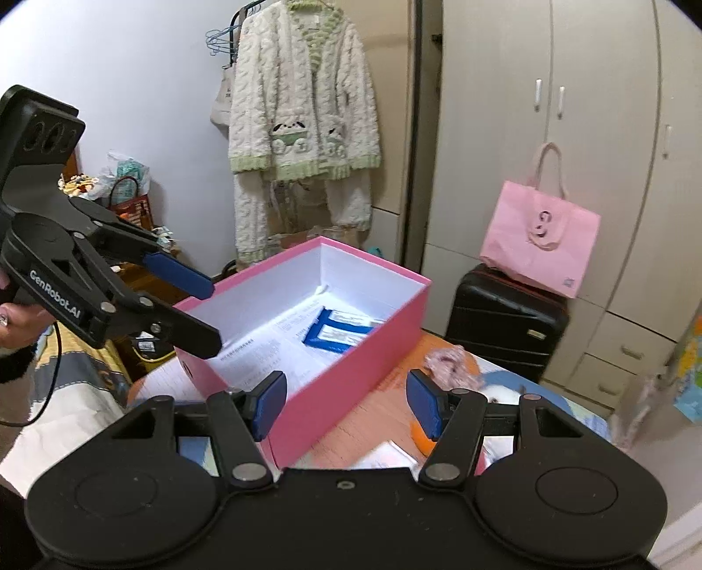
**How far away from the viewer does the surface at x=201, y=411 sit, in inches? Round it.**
3 inches.

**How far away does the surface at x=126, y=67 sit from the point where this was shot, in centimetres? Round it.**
85 centimetres.

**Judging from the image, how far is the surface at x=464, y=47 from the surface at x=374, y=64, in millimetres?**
404 millimetres.

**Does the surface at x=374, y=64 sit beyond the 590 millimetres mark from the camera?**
Yes.

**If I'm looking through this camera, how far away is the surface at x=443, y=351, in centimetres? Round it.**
37 centimetres.

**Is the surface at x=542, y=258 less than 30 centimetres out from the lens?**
No.

